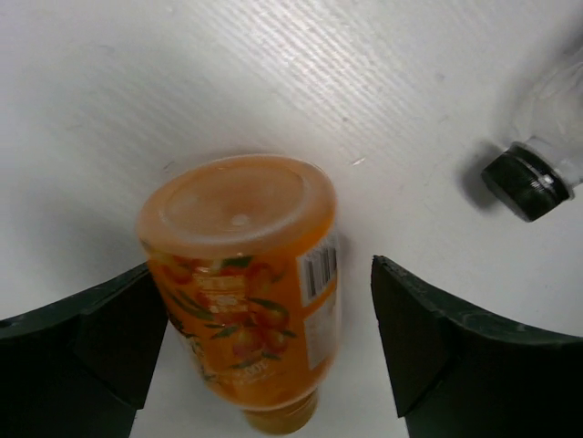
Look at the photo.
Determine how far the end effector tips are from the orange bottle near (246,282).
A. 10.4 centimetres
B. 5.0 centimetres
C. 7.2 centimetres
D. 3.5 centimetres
B. 5.0 centimetres
